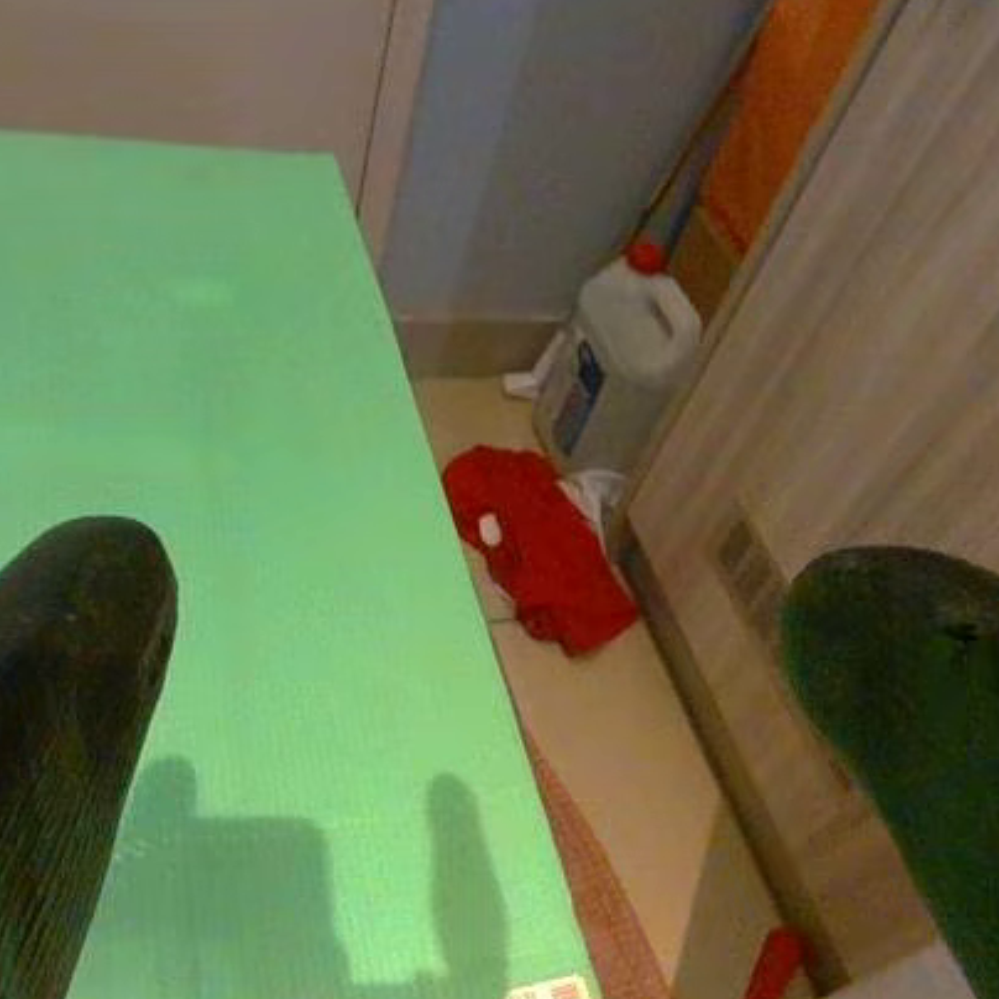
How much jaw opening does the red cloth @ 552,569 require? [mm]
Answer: approx. 111 millimetres
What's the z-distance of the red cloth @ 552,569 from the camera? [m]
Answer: approx. 0.980 metres
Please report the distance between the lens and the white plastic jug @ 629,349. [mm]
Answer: approx. 966 millimetres
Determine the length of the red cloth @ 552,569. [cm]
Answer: approx. 24.2 centimetres
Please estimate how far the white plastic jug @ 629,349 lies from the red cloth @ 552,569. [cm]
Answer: approx. 22.6 centimetres
